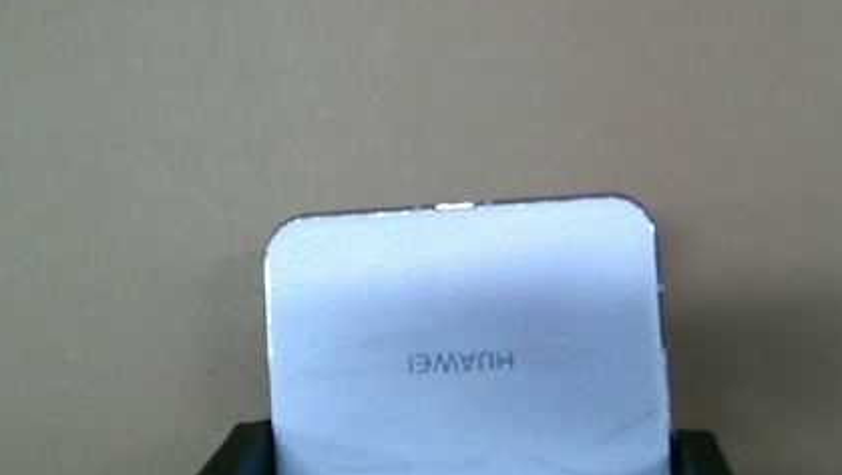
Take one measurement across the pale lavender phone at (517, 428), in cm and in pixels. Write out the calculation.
Actual size ≈ 7.3 cm
Edges: (277, 440), (670, 422)
Size in the image = √((670 − 277)² + (440 − 422)²) = 393 px
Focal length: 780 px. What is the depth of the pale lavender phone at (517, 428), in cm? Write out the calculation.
Depth = focal length × actual size ÷ size in the image = 780 × 7.3 ÷ 393 = 14.5 cm
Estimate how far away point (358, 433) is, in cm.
14.3
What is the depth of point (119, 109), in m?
0.184
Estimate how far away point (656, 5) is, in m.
0.191
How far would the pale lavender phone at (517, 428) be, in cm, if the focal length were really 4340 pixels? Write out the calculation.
Depth = focal length × actual size ÷ size in the image = 4340 × 7.3 ÷ 393 = 80.6 cm
